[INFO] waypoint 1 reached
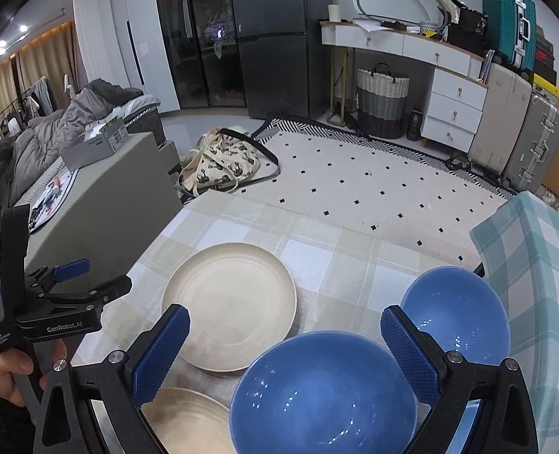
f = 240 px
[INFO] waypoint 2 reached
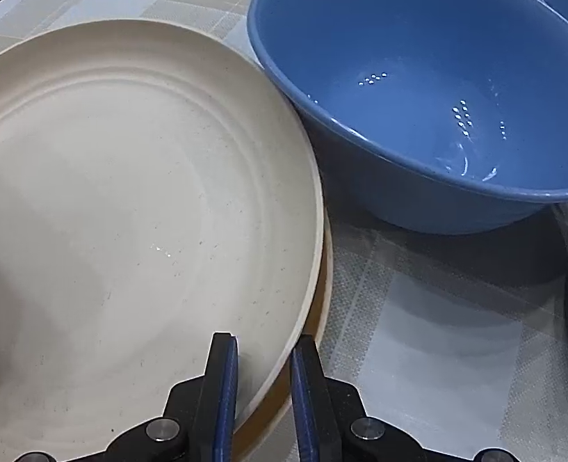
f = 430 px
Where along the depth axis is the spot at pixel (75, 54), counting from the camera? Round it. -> 0.2 m
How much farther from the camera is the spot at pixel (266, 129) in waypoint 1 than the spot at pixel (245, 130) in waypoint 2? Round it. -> 1.3 m
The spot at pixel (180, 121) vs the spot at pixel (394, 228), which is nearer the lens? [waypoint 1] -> the spot at pixel (394, 228)
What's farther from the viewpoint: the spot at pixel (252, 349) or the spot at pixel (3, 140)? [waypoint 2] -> the spot at pixel (3, 140)
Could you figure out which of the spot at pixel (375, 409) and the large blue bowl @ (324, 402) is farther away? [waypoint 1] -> the large blue bowl @ (324, 402)
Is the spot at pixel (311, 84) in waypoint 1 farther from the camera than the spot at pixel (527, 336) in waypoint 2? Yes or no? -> yes
